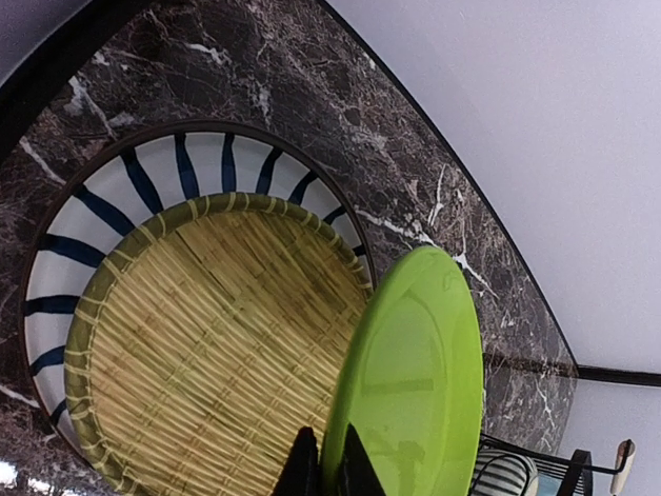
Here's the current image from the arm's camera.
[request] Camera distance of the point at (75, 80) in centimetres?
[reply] 14.7
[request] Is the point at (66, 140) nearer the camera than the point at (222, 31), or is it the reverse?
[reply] point at (66, 140)
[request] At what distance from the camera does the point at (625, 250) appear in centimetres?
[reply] 37.6
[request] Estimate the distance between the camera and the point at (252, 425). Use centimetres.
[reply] 17.4
